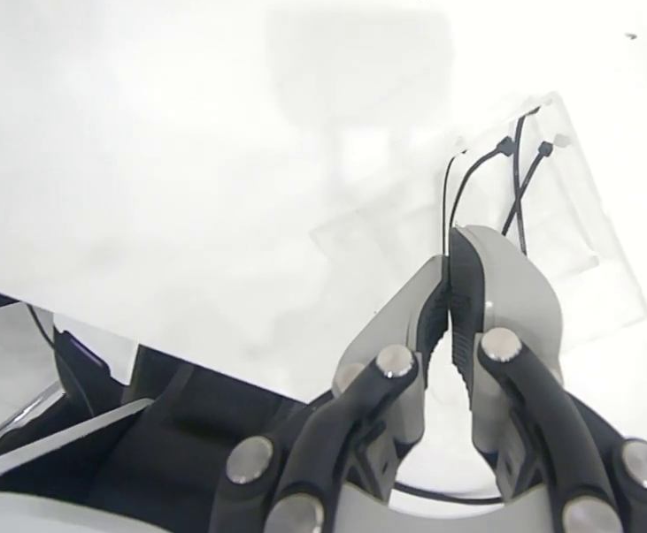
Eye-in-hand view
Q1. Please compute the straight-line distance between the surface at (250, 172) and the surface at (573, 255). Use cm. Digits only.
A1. 14.3

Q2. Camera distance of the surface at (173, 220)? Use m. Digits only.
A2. 0.197

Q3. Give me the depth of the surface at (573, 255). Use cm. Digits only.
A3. 15.1

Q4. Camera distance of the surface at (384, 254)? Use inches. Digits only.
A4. 6.9

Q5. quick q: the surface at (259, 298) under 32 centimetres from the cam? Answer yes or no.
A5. yes

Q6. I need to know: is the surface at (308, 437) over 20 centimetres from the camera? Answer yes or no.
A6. no

